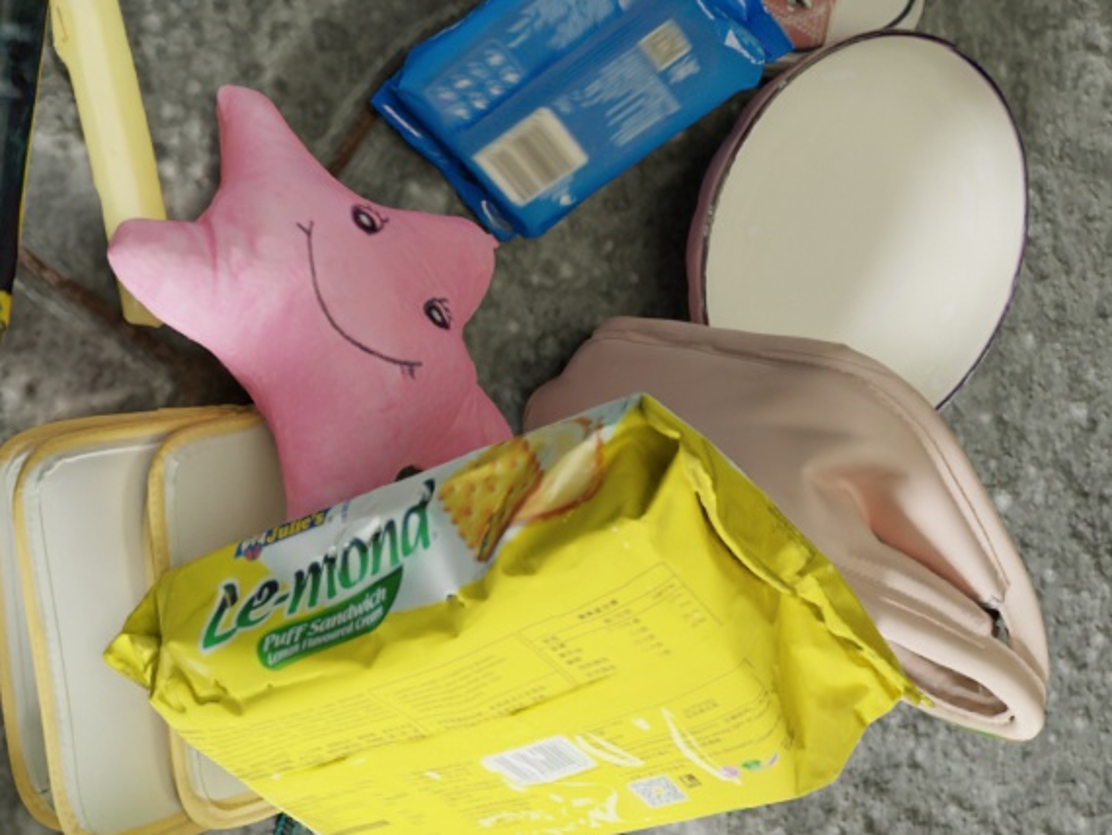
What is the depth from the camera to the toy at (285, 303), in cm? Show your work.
Edges: (219, 89), (480, 449)
True size across the view ≈ 17.7 cm
Size in the image = √((480 - 219)² + (449 - 89)²) = 445 px
Focal length ≈ 1790 px
Distance = focal length · true size / size in the image = 1790 · 17.7 / 445 = 71.2 cm
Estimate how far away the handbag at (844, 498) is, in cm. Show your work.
Edges: (543, 385), (1040, 732)
True size across the view ≈ 24.8 cm
Size in the image = √((1040 - 543)² + (732 - 385)²) = 606 px
Distance = focal length · true size / size in the image = 1790 · 24.8 / 606 = 73.3 cm
